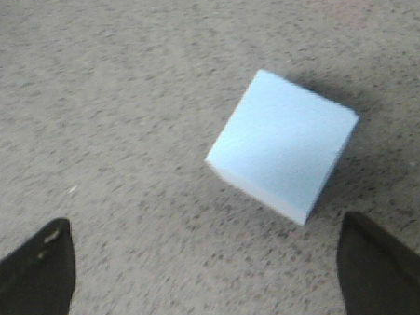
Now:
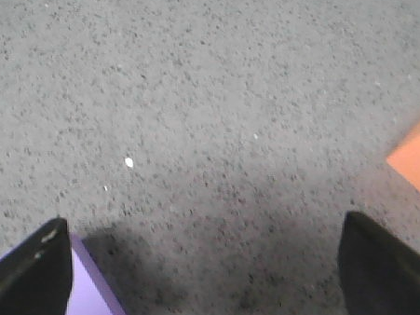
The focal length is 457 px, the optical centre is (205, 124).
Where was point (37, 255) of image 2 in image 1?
on the gripper
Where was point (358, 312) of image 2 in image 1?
on the gripper
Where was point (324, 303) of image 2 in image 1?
out of view
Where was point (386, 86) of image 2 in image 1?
out of view
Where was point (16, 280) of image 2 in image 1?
on the gripper
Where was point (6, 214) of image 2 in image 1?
out of view
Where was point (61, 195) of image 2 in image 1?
out of view
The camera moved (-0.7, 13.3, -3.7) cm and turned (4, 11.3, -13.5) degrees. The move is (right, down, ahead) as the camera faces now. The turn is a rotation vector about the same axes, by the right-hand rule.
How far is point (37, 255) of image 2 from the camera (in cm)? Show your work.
Same point in image 1: it moves with the camera, so can't triangulate
Depth: about 8.9 cm
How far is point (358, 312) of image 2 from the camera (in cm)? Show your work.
Same point in image 1: it moves with the camera, so can't triangulate
Depth: about 10.0 cm
